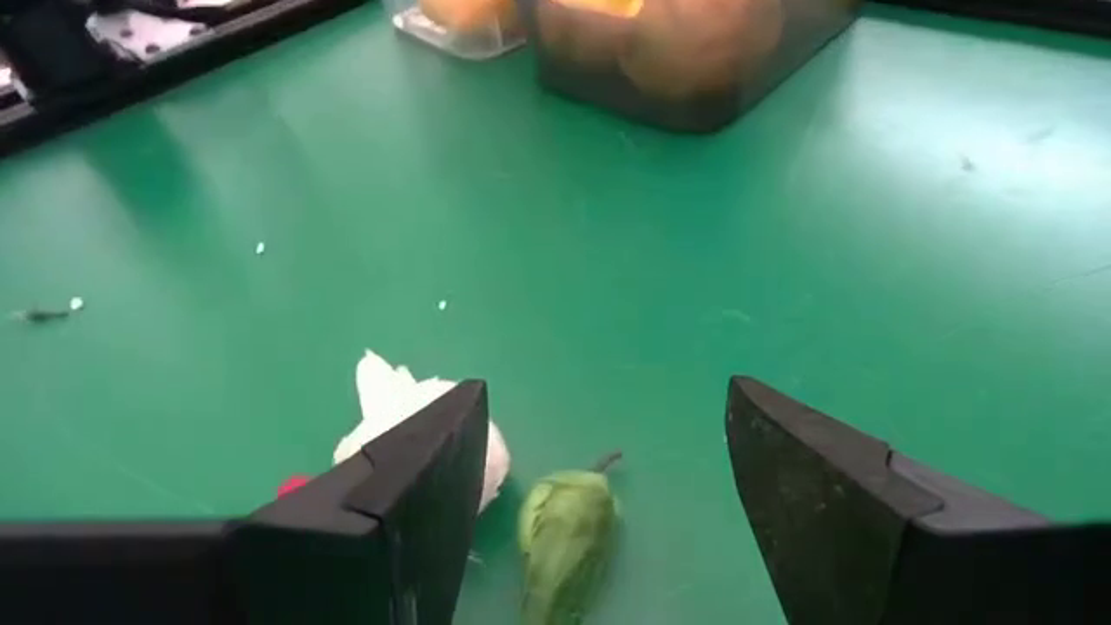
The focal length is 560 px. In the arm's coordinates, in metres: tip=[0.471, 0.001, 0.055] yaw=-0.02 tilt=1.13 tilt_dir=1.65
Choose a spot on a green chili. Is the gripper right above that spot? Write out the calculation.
Green chili: pixel (565, 525)
Where the gripper would land: (636, 534)
Offset right in the image: about -0.016 m
Offset up in the image: about -0.005 m
Image right, in the arm's axes = (cos(yaw), sin(yaw)) = (cos(-0.02), sin(-0.02)) = (1.000, -0.020)
Image up, in the arm's axes = (-sin(yaw), cos(yaw)) = (0.020, 1.000)
Move = offset right * image right + offset up * image up = -0.016 * (1.000, -0.020) + (-0.005) * (0.020, 1.000) = (-0.016, -0.005) m
Target = tip + move = (0.471, 0.001) + (-0.016, -0.005) = (0.455, -0.004) m
Length of the move = sqrt((-0.016)^2 + (-0.005)^2) = 0.017 m
Lined up (within 0.02 m)? 0.017 < 0.02, so yes
